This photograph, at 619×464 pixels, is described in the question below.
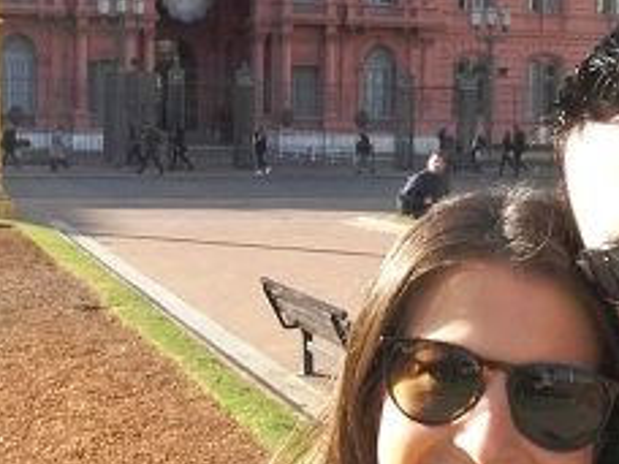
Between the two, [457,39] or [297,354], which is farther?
[457,39]

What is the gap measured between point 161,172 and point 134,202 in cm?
957

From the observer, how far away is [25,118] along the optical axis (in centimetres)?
4198

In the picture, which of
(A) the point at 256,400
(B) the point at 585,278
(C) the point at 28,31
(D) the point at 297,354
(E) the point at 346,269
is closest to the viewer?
(B) the point at 585,278

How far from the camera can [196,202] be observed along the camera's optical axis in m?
24.4

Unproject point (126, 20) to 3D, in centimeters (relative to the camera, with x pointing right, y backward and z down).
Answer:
(-639, -4089, -737)

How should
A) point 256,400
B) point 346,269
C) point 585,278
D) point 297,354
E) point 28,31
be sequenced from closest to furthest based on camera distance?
point 585,278 < point 256,400 < point 297,354 < point 346,269 < point 28,31

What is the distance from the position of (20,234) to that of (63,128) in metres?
25.8

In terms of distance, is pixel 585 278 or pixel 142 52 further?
pixel 142 52

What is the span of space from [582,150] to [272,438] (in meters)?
5.43

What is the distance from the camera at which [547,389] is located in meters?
1.75

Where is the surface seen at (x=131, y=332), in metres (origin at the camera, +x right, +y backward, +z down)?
(-1.50, -10.09, 0.84)

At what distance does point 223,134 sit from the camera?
45706mm

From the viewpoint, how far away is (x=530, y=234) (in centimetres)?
173

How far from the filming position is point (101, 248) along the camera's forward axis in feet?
53.2

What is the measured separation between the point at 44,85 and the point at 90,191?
54.5ft

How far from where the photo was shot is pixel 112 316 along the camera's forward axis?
10791 millimetres

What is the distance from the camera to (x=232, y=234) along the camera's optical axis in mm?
18375

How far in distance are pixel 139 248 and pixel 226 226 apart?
3356mm

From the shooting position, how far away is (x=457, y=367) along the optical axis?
178cm

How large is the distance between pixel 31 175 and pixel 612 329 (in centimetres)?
3213

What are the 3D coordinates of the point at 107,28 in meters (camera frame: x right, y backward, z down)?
(-7.39, -42.84, -7.43)

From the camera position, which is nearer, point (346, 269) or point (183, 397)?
point (183, 397)
